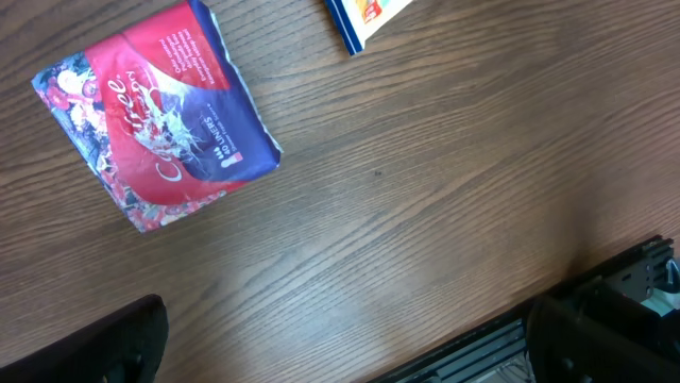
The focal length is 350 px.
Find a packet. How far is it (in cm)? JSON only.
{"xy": [147, 99], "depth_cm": 23.0}
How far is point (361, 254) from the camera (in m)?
0.371
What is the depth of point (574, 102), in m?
0.392
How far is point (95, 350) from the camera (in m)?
0.070
